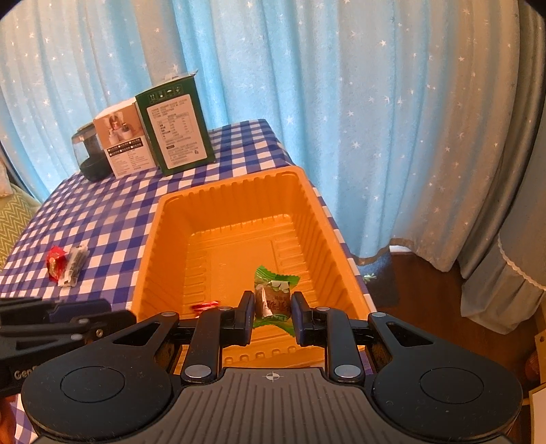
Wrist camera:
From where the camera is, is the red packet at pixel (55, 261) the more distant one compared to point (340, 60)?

Nope.

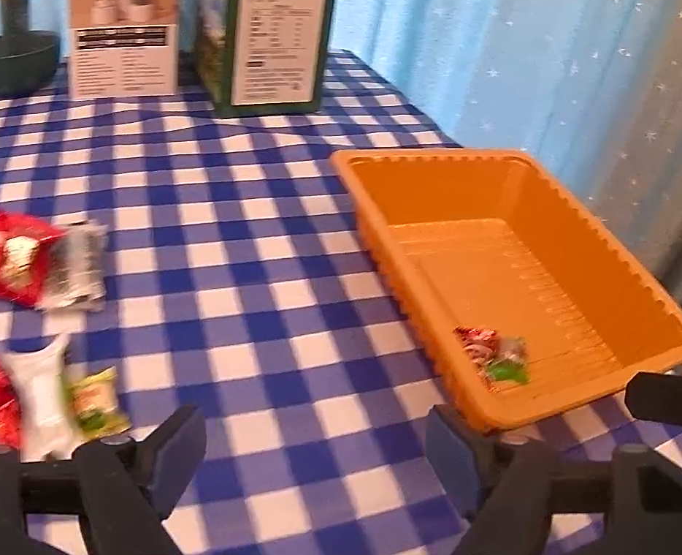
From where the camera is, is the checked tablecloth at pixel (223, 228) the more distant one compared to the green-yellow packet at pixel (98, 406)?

Yep.

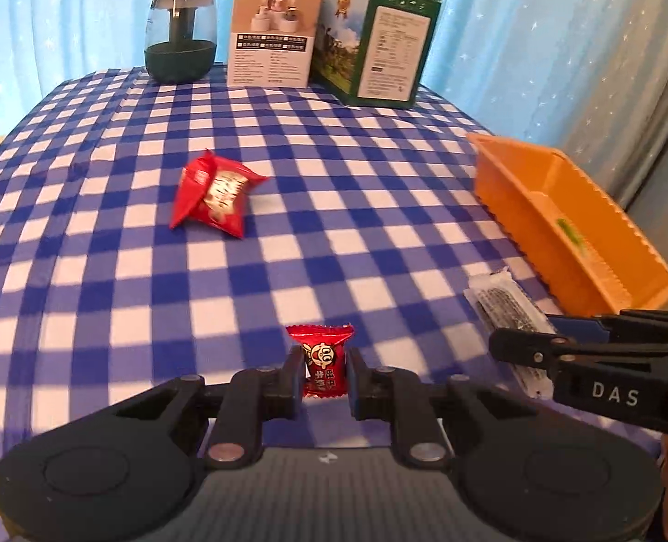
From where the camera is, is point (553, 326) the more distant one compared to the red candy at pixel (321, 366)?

Yep.

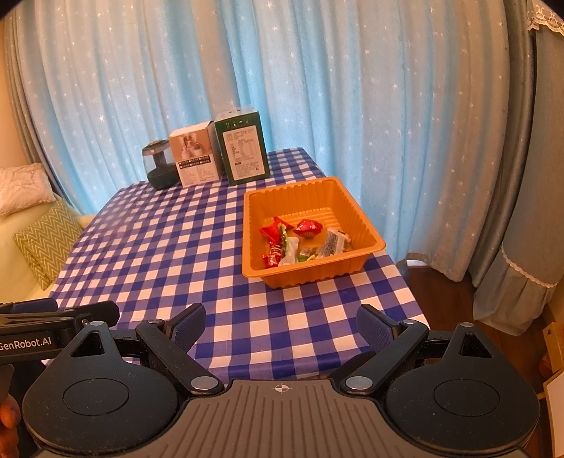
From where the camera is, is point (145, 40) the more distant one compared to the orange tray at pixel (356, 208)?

Yep.

